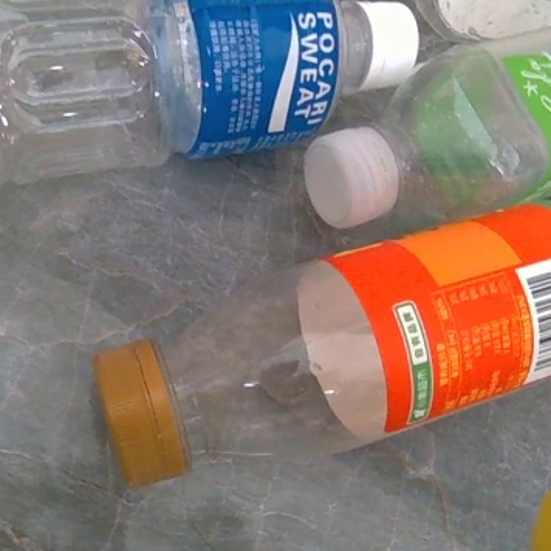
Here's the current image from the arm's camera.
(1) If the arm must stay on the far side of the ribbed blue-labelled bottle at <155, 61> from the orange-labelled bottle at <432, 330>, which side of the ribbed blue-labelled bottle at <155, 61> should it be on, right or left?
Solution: Left.
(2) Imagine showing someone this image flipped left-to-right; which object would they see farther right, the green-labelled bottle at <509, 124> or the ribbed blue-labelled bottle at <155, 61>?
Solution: The ribbed blue-labelled bottle.
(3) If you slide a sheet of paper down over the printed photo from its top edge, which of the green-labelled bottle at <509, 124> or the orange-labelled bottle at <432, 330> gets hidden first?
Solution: The green-labelled bottle.
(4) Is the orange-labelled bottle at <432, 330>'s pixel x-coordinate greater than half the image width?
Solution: Yes.
